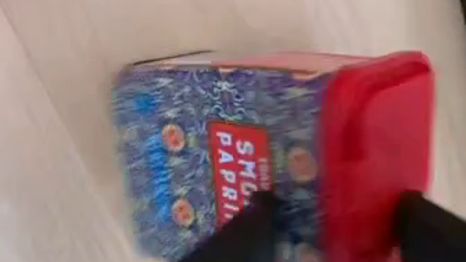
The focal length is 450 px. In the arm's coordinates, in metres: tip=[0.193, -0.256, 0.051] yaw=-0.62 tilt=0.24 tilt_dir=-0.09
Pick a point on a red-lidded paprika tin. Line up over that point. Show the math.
Red-lidded paprika tin: at (297, 165)
Where the gripper would land: (333, 207)
Error right in the picture ≈ -0.011 m
Error up in the picture ≈ 0.015 m
Picture right, in the arm's axes = (cos(yaw), sin(yaw)) = (cos(-0.62), sin(-0.62)) = (0.814, -0.581)
Picture up, in the arm's axes = (-sin(yaw), cos(yaw)) = (0.581, 0.814)
Move = error right × picture right + error up × picture up = -0.011 × (0.814, -0.581) + 0.015 × (0.581, 0.814) = (0.000, 0.019) m
Target = tip + move = (0.193, -0.256) + (0.000, 0.019) = (0.193, -0.237) m
Length of the move = √(0.000² + 0.019²) = 0.019 m
Lined up already (within 0.02 m)? 0.019 < 0.02, so yes
